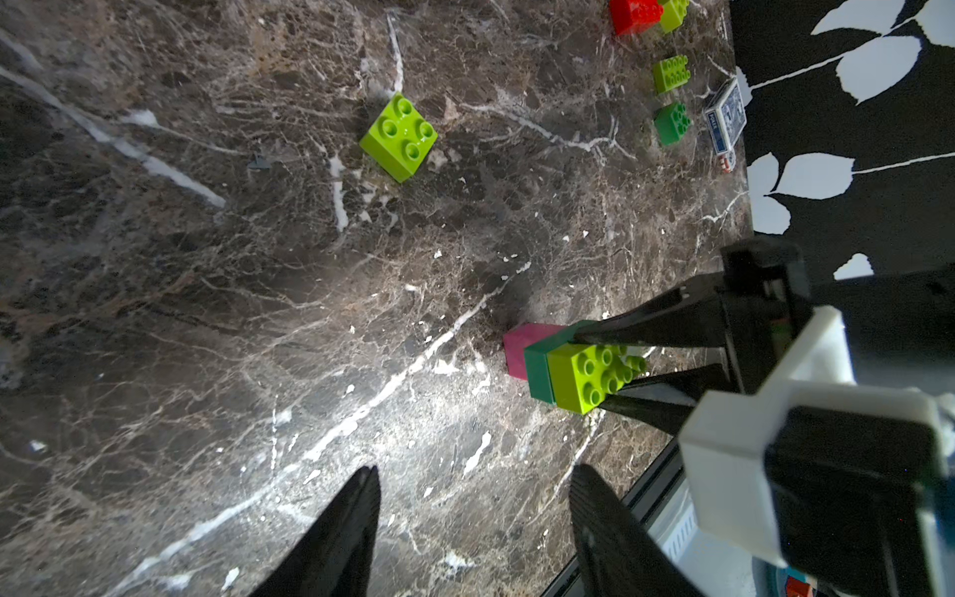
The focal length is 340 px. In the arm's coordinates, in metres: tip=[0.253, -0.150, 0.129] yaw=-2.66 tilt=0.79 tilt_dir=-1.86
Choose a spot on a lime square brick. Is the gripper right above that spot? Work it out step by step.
Lime square brick: at (399, 136)
Spot straight below the gripper: (352, 396)
Offset right in the image ≈ 0.017 m
Offset up in the image ≈ 0.137 m
Image right, in the arm's axes = (cos(yaw), sin(yaw)) = (cos(-2.66), sin(-2.66)) = (-0.886, -0.463)
Image up, in the arm's axes = (-sin(yaw), cos(yaw)) = (0.463, -0.886)
Move = offset right × image right + offset up × image up = 0.017 × (-0.886, -0.463) + 0.137 × (0.463, -0.886) = (0.048, -0.129) m
New position = tip + move = (0.253, -0.150) + (0.048, -0.129) = (0.301, -0.279) m
Length of the move = √(0.048² + (-0.129)²) = 0.138 m
Lined up (within 0.02 m)? 0.138 ≥ 0.02, so no
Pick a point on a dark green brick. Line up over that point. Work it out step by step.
Dark green brick: at (672, 123)
Spot straight below the gripper: (352, 396)
Offset right in the image ≈ 0.347 m
Offset up in the image ≈ 0.244 m
Image right, in the arm's axes = (cos(yaw), sin(yaw)) = (cos(-2.66), sin(-2.66)) = (-0.886, -0.463)
Image up, in the arm's axes = (-sin(yaw), cos(yaw)) = (0.463, -0.886)
Move = offset right × image right + offset up × image up = 0.347 × (-0.886, -0.463) + 0.244 × (0.463, -0.886) = (-0.194, -0.377) m
New position = tip + move = (0.253, -0.150) + (-0.194, -0.377) = (0.059, -0.527) m
Length of the move = √((-0.194)² + (-0.377)²) = 0.424 m
Lined up to begin with (within 0.02 m)? 0.424 ≥ 0.02, so no
